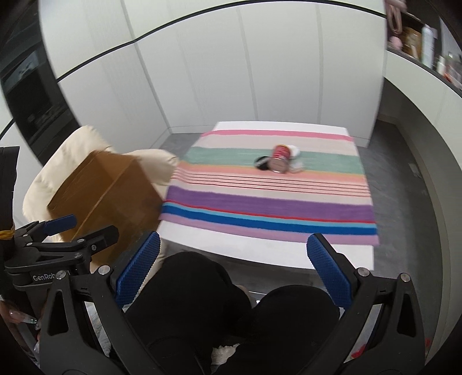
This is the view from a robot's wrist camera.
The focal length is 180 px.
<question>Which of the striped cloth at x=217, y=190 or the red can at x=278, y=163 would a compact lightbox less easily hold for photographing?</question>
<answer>the striped cloth</answer>
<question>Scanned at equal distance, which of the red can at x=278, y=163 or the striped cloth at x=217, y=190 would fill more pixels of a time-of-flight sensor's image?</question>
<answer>the striped cloth</answer>
